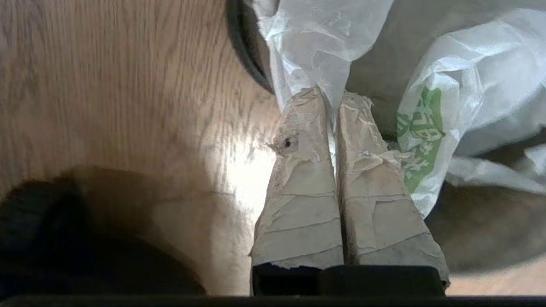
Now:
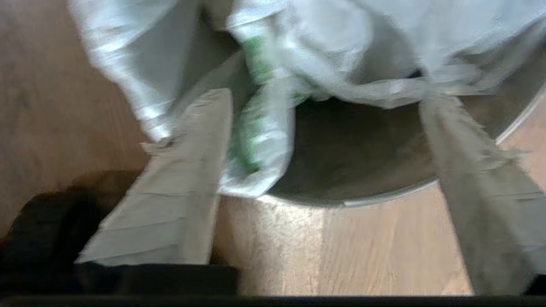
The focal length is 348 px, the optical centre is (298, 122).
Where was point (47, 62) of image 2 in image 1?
[66, 51]
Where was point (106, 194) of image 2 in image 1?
[93, 191]
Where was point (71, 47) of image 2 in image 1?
[93, 41]
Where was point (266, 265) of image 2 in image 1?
[237, 286]
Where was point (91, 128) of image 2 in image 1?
[94, 122]
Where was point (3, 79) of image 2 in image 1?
[17, 59]
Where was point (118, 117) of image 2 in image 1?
[123, 116]
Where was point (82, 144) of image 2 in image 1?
[81, 136]
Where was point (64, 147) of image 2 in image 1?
[62, 136]
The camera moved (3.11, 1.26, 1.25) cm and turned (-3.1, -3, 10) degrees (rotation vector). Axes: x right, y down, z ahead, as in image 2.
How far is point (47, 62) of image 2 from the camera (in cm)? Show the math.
Same point in image 1: (66, 51)
Lens distortion: small
Without the rotation = (66, 51) rotated by (3.1, 3, -10) degrees = (79, 73)
Disparity in x = 79 - 47 = 32 px
Pixels from centre = 79 - 298 = -219 px
Depth = (focal length × move right - pixels from centre × move ahead) / disparity = (348 × 3.11 - (-219) × 1.25) / 32 = (1082.28 - (-273.75)) / 32 = 1356.03 / 32 = 42.4 cm
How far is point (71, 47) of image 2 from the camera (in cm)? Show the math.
Same point in image 1: (93, 41)
Lens distortion: small
Without the rotation = (93, 41) rotated by (3.1, 3, -10) degrees = (102, 59)
Disparity in x = 102 - 71 = 31 px
Pixels from centre = 102 - 298 = -196 px
Depth = (focal length × move right - pixels from centre × move ahead) / disparity = (348 × 3.11 - (-196) × 1.25) / 31 = (1082.28 - (-245)) / 31 = 1327.28 / 31 = 42.8 cm
